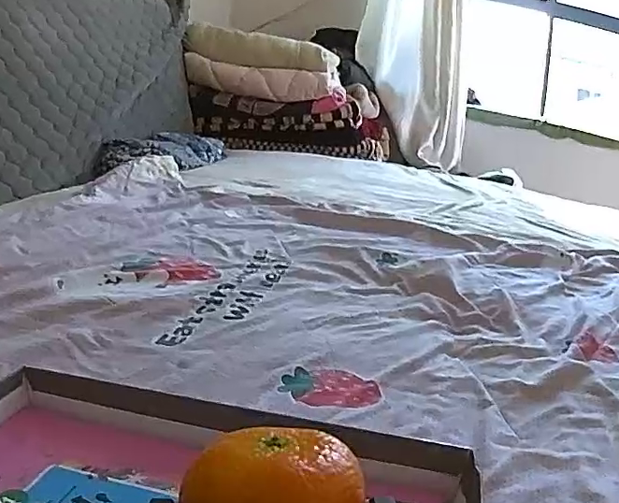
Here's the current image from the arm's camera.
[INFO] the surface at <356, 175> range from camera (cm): 145.6
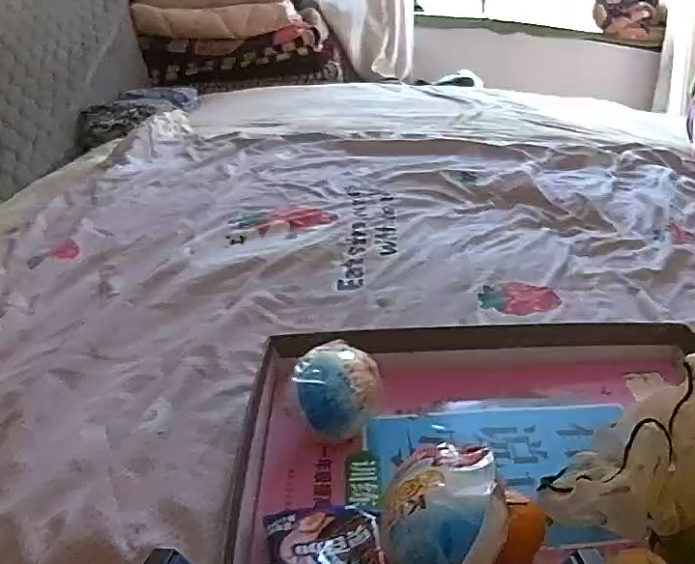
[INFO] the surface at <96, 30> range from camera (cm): 136.0
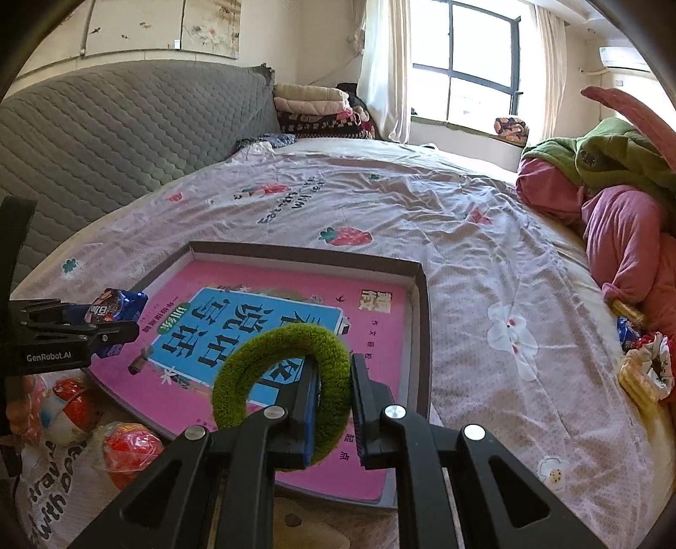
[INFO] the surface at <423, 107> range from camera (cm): 240.8
